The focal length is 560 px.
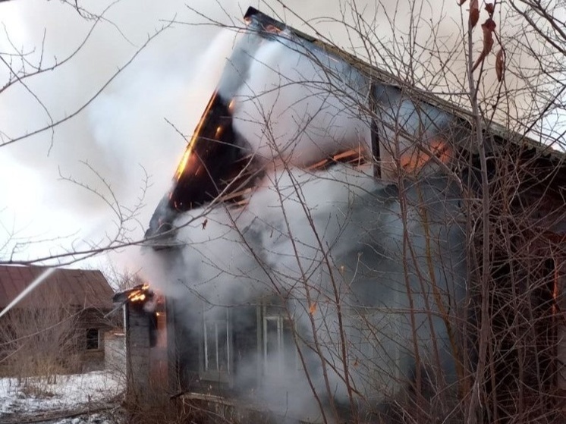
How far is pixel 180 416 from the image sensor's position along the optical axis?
31.6ft

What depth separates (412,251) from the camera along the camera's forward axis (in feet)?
12.4

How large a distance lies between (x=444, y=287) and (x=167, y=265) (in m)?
6.79

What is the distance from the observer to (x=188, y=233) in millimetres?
9508

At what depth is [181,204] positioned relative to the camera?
1062 cm

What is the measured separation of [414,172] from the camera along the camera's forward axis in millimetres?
4305

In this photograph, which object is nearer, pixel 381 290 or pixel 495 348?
pixel 495 348

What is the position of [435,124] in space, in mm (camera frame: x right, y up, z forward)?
(1203, 693, 4434)

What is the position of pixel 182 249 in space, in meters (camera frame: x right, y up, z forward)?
(-1.88, -0.71, 10.55)

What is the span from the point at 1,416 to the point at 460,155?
13788 millimetres

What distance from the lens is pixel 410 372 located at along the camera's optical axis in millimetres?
6129

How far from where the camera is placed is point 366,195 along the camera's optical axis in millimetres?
7020

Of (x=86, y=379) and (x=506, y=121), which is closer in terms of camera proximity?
(x=506, y=121)

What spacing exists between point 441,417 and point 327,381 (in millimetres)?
1147

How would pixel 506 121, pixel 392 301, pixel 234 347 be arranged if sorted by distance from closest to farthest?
pixel 506 121
pixel 392 301
pixel 234 347

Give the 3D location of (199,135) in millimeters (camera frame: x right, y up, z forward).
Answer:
(-1388, 1269, 9328)

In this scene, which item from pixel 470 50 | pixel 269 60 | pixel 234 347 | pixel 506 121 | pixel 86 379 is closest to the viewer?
pixel 470 50

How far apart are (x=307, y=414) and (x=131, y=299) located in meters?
5.18

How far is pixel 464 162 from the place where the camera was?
13.7 feet

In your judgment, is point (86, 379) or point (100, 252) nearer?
point (100, 252)

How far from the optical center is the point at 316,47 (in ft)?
21.9

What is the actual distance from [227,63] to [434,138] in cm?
483

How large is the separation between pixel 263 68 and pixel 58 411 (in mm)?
10179
